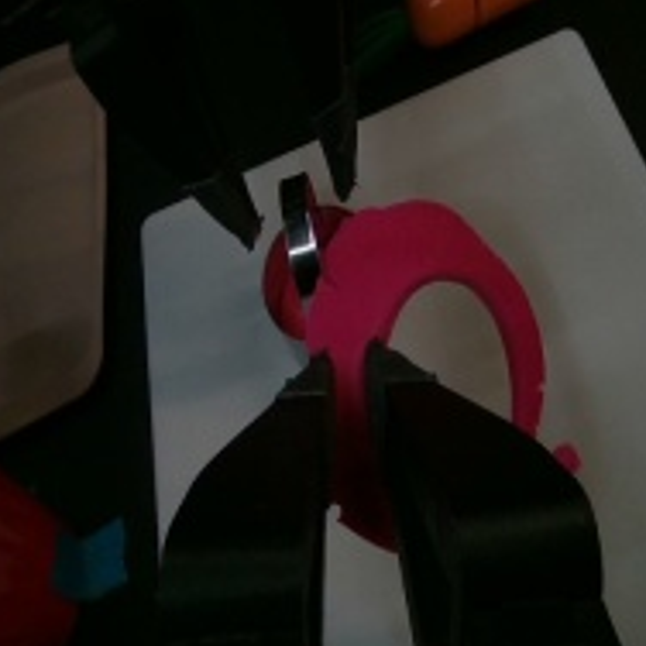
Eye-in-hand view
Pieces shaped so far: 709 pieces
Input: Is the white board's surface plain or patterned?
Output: It looks plain, with no printed pattern.
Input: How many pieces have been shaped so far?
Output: 709 pieces
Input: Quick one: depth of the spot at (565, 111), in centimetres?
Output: About 29.7 centimetres from the camera.
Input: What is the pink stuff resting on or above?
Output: A white board on a dark surface
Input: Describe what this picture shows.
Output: Black gripper jaws hold a pink, ring-shaped piece of soft-looking material over a white board, while another pair of dark jaws is near a shiny metal ring.
